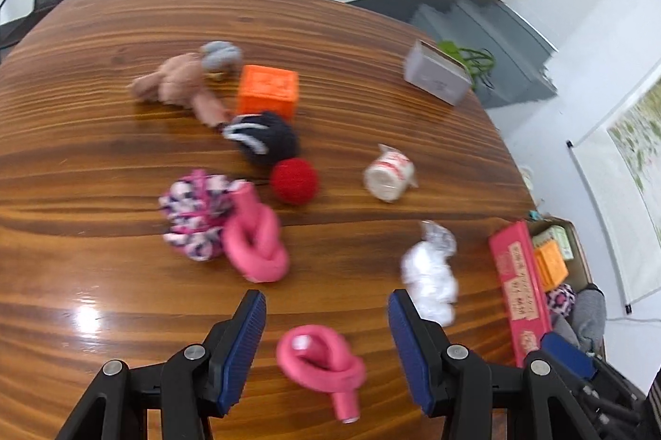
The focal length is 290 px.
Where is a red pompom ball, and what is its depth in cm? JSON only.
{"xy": [294, 181], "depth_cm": 23.5}
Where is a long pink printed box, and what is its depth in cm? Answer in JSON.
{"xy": [525, 305], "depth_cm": 26.3}
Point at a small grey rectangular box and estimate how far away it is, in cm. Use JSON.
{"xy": [431, 70], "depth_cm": 41.6}
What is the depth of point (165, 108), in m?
0.267
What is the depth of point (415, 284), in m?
0.239
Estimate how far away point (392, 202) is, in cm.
30.3
